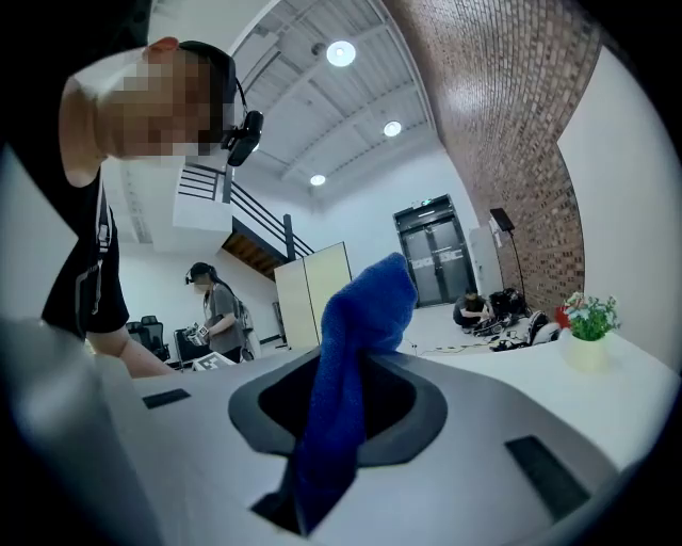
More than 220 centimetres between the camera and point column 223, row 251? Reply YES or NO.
YES.
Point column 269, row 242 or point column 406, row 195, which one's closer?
point column 269, row 242
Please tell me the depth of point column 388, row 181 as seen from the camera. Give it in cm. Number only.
514
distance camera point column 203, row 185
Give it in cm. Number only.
248
